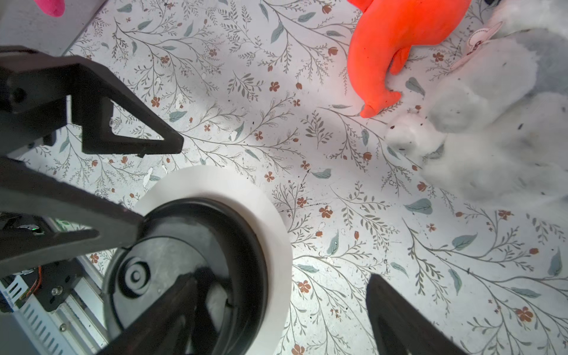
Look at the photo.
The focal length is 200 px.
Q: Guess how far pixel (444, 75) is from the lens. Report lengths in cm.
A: around 29.0 centimeters
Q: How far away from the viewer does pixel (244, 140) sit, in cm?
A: around 30.9 centimeters
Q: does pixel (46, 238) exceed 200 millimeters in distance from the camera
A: no
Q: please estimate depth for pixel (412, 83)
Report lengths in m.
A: around 0.294 meters
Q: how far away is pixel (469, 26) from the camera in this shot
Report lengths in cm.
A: around 29.4 centimeters
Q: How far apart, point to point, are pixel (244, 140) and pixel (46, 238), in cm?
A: around 23.9 centimeters
